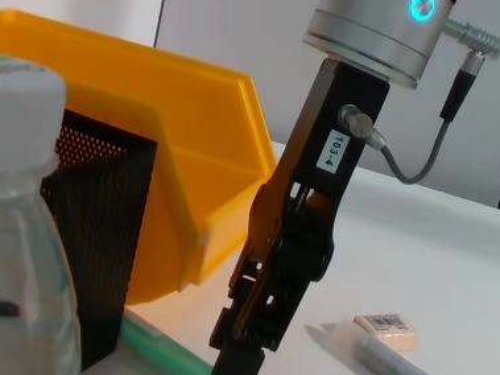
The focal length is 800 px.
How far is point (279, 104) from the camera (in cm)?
87.7
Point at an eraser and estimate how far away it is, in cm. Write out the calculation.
Pixel: (388, 329)
Edge pixels: (370, 315), (415, 346)
Span in pixels = sqrt((415 - 370)^2 + (346 - 315)^2) = 55 px
Physical span: about 3.1 cm
Depth = focal length * physical span / span in pixels = 800 * 3.1 / 55 = 45.1 cm
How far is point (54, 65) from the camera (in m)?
0.544
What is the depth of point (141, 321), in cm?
41.5
